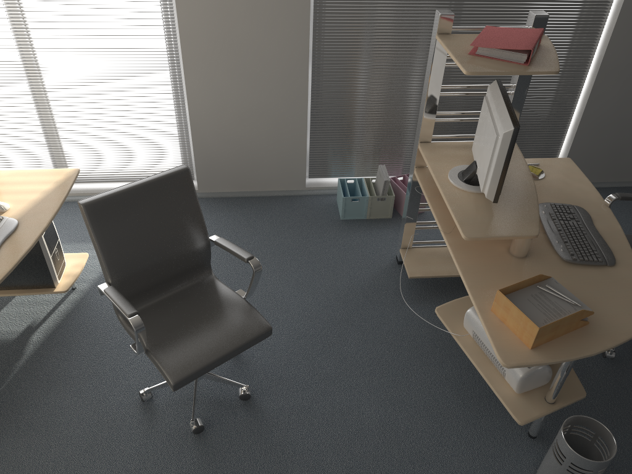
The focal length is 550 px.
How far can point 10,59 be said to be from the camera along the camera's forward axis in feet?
11.2

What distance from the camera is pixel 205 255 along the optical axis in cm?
259

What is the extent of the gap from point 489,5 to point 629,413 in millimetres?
2515

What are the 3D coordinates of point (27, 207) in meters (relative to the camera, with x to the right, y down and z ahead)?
(-1.40, -0.14, 2.66)

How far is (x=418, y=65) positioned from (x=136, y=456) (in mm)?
2884

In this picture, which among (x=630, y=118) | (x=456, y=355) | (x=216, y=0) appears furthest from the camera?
(x=630, y=118)

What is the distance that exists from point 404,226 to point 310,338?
91cm

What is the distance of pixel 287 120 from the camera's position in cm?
377

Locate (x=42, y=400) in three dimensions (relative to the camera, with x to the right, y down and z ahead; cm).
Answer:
(-133, 79, 266)

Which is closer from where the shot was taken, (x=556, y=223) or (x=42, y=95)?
(x=556, y=223)

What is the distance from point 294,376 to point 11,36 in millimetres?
2664

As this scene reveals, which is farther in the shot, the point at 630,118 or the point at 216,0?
the point at 630,118

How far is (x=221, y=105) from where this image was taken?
366cm

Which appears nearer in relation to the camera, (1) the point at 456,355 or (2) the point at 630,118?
(1) the point at 456,355

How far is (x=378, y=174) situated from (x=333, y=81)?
0.72 m

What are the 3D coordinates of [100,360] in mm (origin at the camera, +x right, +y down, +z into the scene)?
(-1128, 647, 2861)

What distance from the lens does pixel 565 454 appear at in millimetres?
2186

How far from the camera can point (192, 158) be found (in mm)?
4038

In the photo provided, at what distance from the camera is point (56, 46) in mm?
3389

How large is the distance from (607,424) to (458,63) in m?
1.87

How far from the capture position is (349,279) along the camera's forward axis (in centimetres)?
342

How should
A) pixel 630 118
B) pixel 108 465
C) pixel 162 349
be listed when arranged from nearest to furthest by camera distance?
pixel 162 349 → pixel 108 465 → pixel 630 118

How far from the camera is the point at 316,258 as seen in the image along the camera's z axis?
3.56 meters
